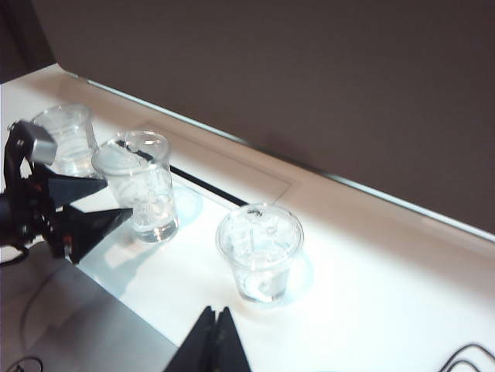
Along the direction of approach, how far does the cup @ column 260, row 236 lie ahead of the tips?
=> approximately 9.1 inches
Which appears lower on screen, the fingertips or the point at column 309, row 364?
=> the point at column 309, row 364
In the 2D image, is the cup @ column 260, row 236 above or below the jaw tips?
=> above
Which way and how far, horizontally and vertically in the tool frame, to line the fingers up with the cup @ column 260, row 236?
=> 0.5 inches right / 6.4 inches down
